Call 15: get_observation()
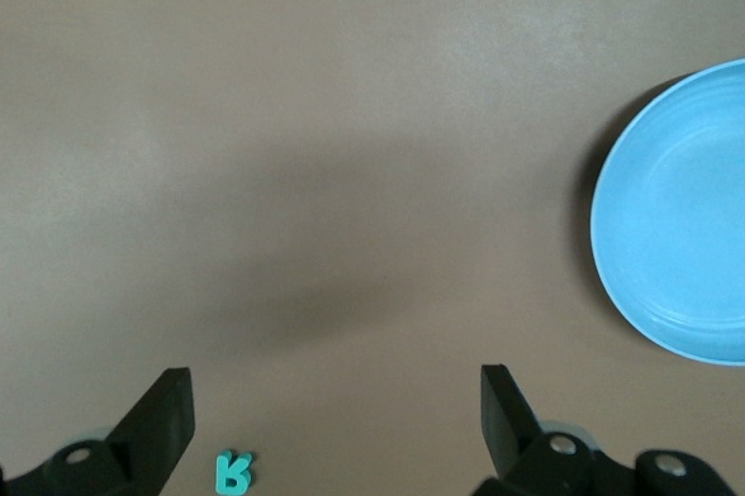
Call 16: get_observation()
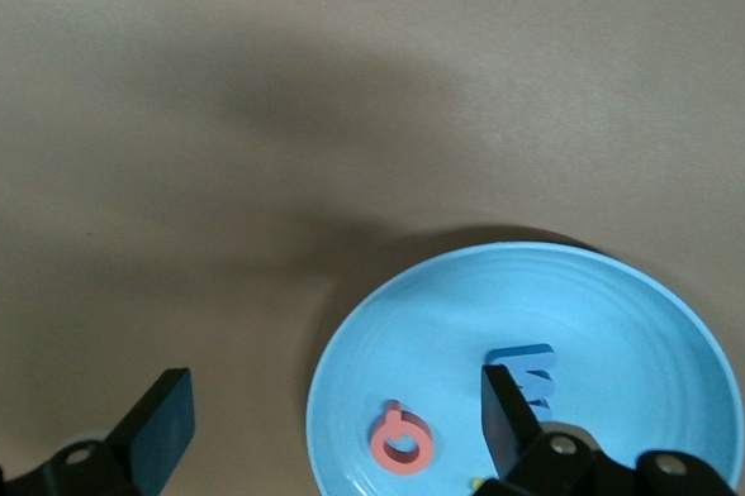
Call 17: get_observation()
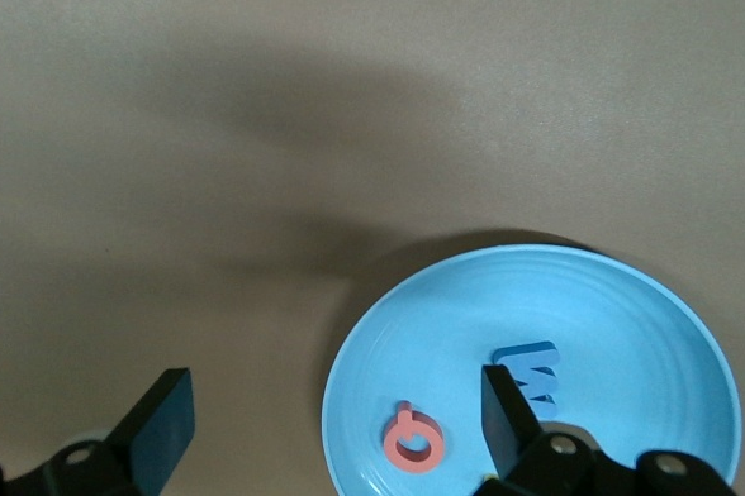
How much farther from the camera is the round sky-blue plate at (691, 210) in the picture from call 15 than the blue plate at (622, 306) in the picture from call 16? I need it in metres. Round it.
0.10
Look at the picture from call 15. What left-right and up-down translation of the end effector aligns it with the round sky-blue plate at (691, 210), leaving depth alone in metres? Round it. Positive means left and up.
[-0.23, 0.03]
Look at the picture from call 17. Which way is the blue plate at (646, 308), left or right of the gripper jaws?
right
